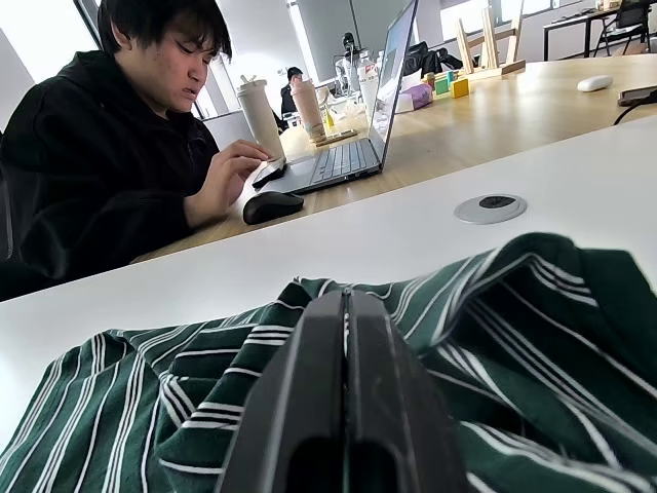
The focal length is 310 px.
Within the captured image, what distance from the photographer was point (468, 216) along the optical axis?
0.947ft

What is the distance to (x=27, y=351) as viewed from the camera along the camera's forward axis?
1.040ft

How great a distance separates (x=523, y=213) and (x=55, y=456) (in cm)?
37.2

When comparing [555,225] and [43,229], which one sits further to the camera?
[43,229]

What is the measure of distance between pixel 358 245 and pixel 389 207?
8.0cm

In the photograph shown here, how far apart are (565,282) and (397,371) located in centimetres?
11.7

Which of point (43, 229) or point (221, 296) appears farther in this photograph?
point (43, 229)

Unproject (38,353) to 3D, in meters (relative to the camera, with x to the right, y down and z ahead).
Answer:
(-0.293, 0.086, 0.305)

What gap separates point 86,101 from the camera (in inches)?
20.52

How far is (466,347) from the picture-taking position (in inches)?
5.76

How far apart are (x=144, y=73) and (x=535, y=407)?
761mm

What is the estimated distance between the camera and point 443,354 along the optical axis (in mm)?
146

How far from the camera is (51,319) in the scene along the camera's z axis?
369 mm

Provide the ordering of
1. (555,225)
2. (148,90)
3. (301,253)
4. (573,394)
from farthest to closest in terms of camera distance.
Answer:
(148,90) > (301,253) > (555,225) > (573,394)

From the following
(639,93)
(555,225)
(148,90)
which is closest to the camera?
(555,225)

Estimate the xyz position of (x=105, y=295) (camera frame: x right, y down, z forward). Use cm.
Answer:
(-28.1, 3.4, 38.2)

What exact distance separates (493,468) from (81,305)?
0.454 meters

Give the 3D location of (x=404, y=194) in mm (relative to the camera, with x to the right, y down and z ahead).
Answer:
(84, -87, 372)

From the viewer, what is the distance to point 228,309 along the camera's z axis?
273 mm

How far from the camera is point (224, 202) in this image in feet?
1.803

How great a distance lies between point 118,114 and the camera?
563 millimetres

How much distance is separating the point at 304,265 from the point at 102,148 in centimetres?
47.4

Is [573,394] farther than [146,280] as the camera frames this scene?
No
